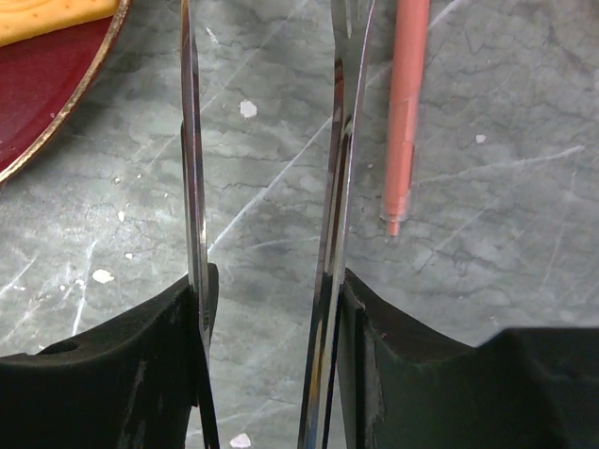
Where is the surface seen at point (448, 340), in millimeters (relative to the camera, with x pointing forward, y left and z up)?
(80, -29, -23)

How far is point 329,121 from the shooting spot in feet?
0.55

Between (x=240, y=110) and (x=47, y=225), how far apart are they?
94mm

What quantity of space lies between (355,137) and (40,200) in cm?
13.2

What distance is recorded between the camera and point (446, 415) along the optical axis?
0.05 m

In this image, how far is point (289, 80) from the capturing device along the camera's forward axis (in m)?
0.16

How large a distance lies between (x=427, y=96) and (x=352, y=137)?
3.5 cm

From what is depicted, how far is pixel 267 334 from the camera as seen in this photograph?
0.19m

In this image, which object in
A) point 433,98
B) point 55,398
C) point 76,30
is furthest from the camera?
point 433,98

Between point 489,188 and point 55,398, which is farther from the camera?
point 489,188

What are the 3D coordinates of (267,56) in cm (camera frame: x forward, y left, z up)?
(15.8, 1.3, 6.5)

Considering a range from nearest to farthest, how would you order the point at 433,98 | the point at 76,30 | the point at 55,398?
the point at 55,398, the point at 76,30, the point at 433,98

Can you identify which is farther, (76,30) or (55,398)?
(76,30)

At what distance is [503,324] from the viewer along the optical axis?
199 mm

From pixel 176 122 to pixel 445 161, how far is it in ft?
0.37

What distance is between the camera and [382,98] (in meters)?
0.17

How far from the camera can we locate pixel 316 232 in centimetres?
17.9

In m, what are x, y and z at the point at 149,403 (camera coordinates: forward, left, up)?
(0.077, 0.029, -0.034)

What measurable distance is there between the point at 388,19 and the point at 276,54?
0.148 ft

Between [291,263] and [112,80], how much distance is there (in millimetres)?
103

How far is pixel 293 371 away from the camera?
19.6 centimetres

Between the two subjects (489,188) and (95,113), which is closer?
(95,113)

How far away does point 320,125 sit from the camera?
167mm
